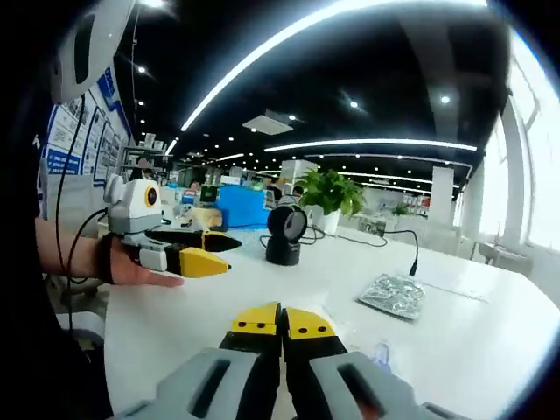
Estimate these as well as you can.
Pixel x=383, y=320 or pixel x=247, y=157: which one is farther away from the camera?
(A) pixel x=383, y=320 (B) pixel x=247, y=157
B
Pixel x=341, y=296 or pixel x=229, y=296: which one is farther away from the camera?
(A) pixel x=229, y=296 (B) pixel x=341, y=296
B
Pixel x=410, y=329 or pixel x=176, y=96: which one is farther away from the camera?
(A) pixel x=176, y=96 (B) pixel x=410, y=329
A
How far does pixel x=340, y=106 lie from the point of view of this shot?
(A) 634.1 cm (B) 305.3 cm
B
Kindly provide the distance between pixel x=340, y=106 and pixel x=383, y=320.
(A) 373.1 cm (B) 545.8 cm
A
